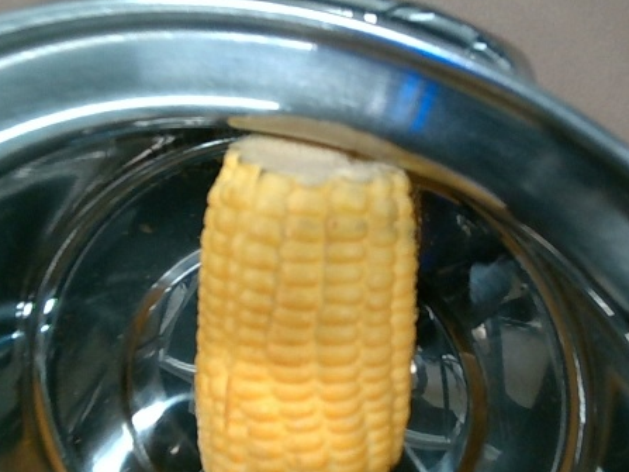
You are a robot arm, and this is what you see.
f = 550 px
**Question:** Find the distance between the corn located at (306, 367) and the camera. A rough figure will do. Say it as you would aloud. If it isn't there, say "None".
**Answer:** Eleven centimetres.

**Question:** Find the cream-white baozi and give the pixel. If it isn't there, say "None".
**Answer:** None

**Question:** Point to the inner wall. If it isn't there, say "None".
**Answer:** (481, 86)

